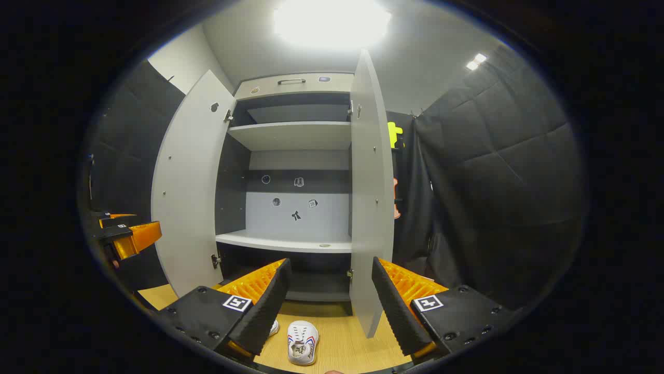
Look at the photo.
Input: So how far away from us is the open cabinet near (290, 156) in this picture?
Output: 76.0cm
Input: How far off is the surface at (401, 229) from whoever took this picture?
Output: 100.5cm
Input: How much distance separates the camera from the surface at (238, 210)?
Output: 64.1cm
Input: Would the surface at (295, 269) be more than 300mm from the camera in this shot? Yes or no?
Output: yes
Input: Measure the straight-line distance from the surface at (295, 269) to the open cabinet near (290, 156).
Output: 59.6cm
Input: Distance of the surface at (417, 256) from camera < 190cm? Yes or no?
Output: yes
